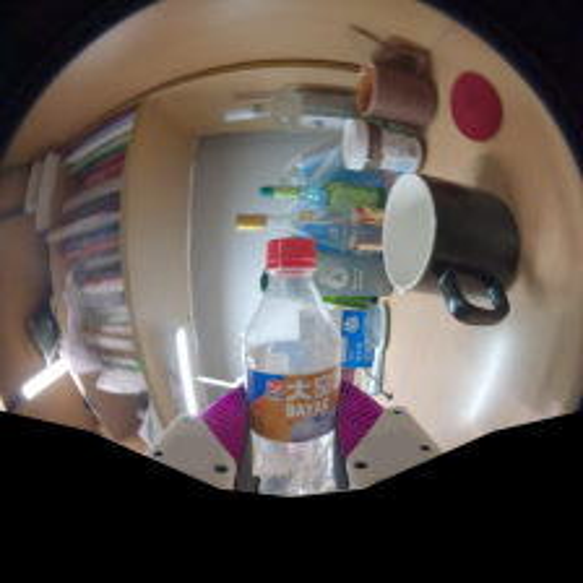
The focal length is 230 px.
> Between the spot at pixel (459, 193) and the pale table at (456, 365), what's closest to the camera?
the spot at pixel (459, 193)
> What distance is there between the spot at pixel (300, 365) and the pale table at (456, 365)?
20.1 cm
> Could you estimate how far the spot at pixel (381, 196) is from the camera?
38.4 cm
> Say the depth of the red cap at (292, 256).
10.5 cm
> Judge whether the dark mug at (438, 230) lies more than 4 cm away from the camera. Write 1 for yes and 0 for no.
1
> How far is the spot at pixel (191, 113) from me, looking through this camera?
34.1 cm
